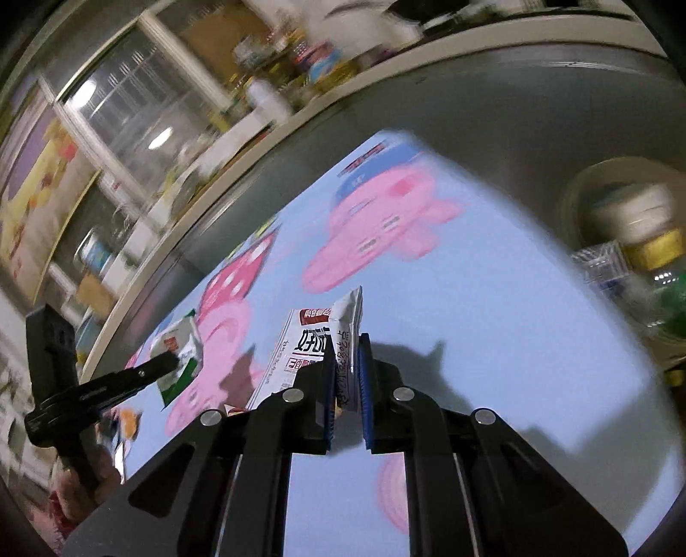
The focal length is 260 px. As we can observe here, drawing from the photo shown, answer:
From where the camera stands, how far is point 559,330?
0.332ft

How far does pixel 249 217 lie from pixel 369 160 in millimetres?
559

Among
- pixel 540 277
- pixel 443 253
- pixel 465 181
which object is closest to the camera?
pixel 540 277

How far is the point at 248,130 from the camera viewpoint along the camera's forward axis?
1049 millimetres

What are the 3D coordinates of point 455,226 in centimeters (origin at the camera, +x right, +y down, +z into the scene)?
(8.5, -4.2, 18.9)

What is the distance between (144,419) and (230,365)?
29.6 cm

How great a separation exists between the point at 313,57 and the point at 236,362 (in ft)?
3.648

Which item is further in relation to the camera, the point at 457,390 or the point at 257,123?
the point at 257,123

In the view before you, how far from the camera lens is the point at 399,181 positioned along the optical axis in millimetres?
273

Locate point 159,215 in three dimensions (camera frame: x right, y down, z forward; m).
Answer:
(-0.915, -0.322, 1.035)

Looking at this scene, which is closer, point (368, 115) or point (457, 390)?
point (457, 390)

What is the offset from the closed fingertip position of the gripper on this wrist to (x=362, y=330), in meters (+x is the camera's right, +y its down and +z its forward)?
(0.011, -0.001, 0.057)

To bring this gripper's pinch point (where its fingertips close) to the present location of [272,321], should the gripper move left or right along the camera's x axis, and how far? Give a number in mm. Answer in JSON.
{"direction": "left", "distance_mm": 76}

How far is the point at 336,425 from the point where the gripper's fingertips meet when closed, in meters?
0.060

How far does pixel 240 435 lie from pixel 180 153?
55.72 inches

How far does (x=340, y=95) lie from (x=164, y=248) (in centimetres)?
76.3

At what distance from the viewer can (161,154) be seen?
1.103 meters

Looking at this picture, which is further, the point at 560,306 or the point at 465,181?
the point at 465,181

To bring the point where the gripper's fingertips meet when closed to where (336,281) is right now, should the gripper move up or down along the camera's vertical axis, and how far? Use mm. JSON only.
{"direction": "up", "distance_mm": 36}

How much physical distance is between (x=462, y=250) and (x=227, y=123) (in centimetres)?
137.8

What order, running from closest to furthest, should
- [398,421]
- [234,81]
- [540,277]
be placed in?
[398,421]
[540,277]
[234,81]

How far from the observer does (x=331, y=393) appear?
0.278ft

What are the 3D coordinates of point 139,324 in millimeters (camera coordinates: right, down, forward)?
(-746, 157, 734)

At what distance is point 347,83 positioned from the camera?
2.136 ft

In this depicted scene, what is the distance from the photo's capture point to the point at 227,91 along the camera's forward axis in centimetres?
102.3

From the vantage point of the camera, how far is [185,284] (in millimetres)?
769

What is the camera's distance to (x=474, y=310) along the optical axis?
0.143 meters
